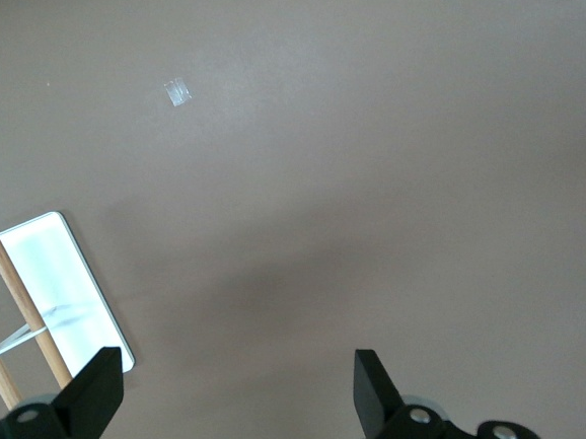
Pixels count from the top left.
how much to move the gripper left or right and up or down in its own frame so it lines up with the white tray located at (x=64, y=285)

26.1 cm to the left, then 7.4 cm down

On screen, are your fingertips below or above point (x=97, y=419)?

above

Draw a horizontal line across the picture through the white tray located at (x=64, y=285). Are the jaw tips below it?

yes

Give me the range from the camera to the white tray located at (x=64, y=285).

52.8 cm

